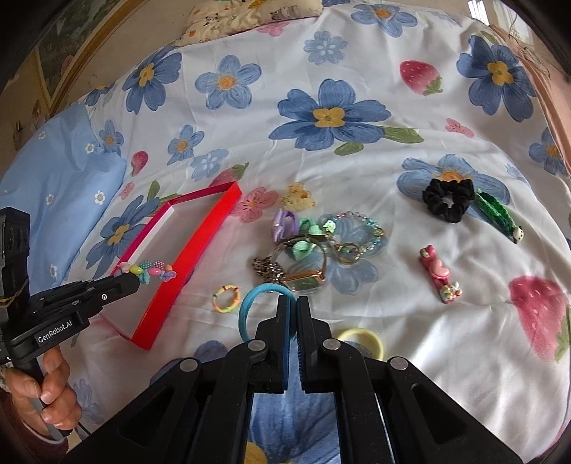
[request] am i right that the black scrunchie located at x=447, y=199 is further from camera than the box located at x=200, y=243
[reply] no
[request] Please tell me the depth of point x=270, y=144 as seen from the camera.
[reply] around 45.4 cm
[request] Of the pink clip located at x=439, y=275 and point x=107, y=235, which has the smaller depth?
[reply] the pink clip located at x=439, y=275
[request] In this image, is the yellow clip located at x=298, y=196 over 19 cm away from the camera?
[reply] yes
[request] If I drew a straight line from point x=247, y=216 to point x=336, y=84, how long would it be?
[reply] around 41.8 cm
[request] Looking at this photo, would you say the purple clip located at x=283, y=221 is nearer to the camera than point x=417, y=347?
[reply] no
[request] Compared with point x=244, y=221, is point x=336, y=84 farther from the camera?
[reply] yes
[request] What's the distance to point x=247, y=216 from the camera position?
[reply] around 32.1 cm
